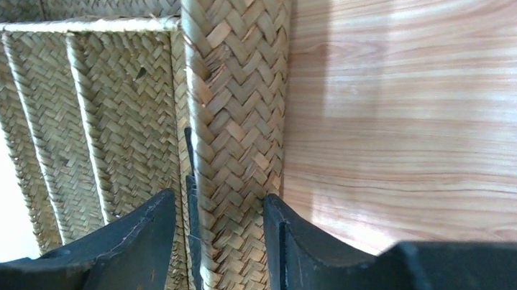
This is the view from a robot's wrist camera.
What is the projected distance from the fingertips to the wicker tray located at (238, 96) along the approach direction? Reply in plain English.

Something like 12 millimetres.

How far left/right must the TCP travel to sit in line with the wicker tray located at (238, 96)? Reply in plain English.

9 millimetres to the right, more or less.

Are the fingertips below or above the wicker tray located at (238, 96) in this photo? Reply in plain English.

In the photo, the fingertips are below the wicker tray located at (238, 96).

